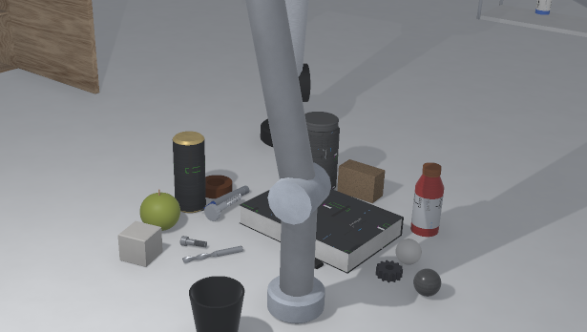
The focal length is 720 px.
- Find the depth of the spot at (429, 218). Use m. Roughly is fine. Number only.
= 1.2
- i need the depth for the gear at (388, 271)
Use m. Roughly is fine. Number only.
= 1.1
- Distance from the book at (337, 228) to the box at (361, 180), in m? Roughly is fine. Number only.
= 0.2
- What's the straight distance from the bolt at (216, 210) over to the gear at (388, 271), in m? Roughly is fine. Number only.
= 0.3
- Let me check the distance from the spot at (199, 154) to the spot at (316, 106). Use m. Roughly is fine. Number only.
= 0.6
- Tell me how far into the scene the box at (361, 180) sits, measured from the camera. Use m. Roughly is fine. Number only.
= 1.3
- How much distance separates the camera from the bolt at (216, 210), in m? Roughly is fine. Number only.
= 1.2
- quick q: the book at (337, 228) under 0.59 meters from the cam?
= no
